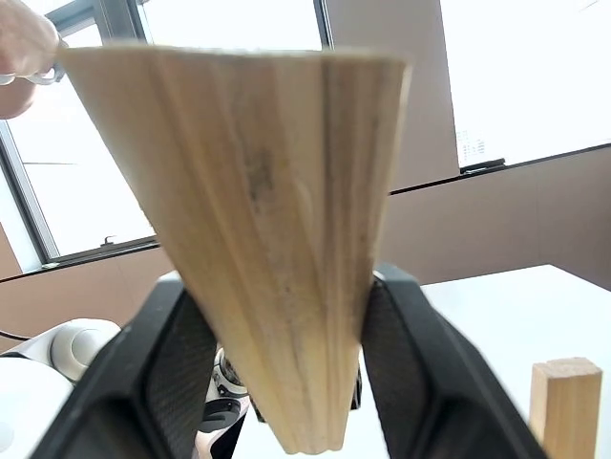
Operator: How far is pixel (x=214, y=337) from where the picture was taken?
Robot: 0.085 m.
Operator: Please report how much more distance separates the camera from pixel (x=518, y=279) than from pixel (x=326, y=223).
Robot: 0.700 m.
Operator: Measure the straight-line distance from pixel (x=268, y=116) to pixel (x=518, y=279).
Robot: 0.932 m.
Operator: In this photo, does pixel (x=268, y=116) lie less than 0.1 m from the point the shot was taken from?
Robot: Yes.
